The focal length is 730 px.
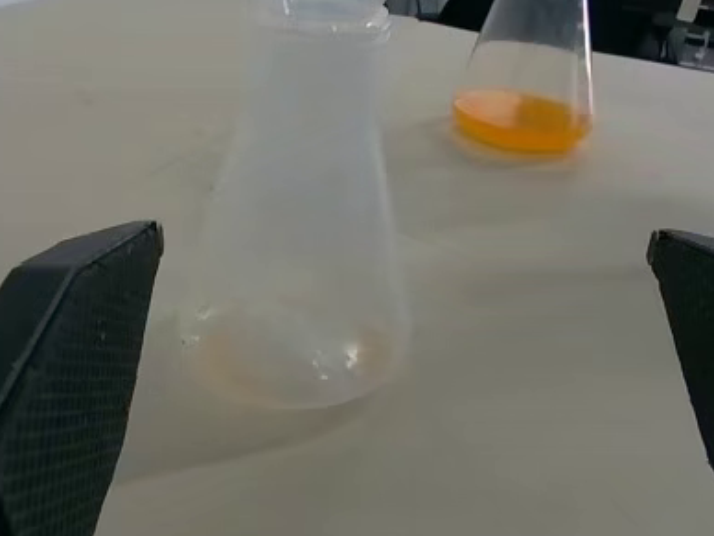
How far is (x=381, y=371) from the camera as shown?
0.818 feet

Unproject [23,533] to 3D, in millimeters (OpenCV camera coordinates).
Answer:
(-28, 22, 63)

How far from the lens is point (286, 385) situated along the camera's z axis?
0.236 metres

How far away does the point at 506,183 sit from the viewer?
0.411 meters

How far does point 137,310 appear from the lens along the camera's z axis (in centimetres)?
9.2

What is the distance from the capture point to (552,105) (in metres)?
0.416

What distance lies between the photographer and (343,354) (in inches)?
9.66

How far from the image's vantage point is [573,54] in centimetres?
40.1

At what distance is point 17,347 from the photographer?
2.53 inches

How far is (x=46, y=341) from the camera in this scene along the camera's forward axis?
6.6cm
